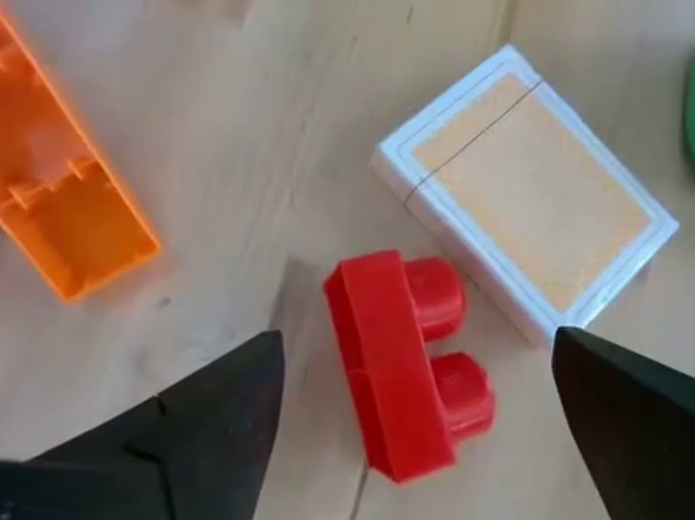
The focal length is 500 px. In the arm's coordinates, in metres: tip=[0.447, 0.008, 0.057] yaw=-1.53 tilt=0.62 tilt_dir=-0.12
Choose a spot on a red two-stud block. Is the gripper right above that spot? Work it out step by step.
Red two-stud block: pixel (421, 396)
Where the gripper would land: (408, 367)
Offset right in the picture: about 0.004 m
Offset up in the picture: about -0.008 m
Picture right, in the arm's axes = (cos(yaw), sin(yaw)) = (cos(-1.53), sin(-1.53)) = (0.041, -0.999)
Picture up, in the arm's axes = (-sin(yaw), cos(yaw)) = (0.999, 0.041)
Move = offset right * picture right + offset up * picture up = 0.004 * (0.041, -0.999) + (-0.008) * (0.999, 0.041) = (-0.008, -0.004) m
New position = tip + move = (0.447, 0.008) + (-0.008, -0.004) = (0.439, 0.004) m
Distance to move = sqrt((-0.008)^2 + (-0.004)^2) = 0.009 m
Lined up (within 0.02 m)? 0.009 < 0.02, so yes
